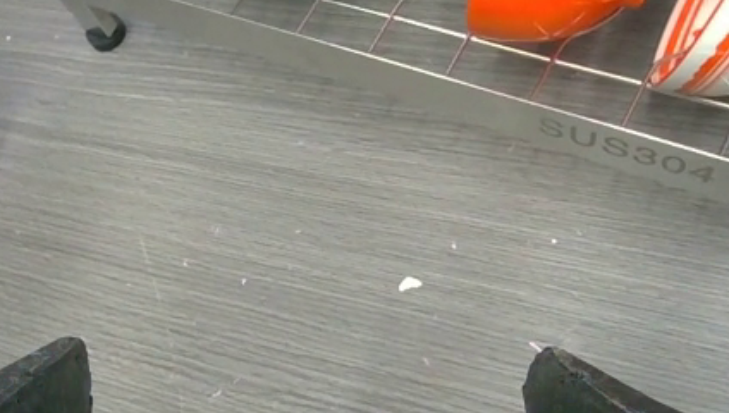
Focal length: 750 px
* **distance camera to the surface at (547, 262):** 13.3 inches
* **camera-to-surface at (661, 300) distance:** 12.6 inches
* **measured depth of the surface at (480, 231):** 13.8 inches
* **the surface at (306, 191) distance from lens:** 14.9 inches
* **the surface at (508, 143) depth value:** 14.4 inches
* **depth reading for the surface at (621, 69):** 14.4 inches
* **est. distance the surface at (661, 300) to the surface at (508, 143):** 4.0 inches
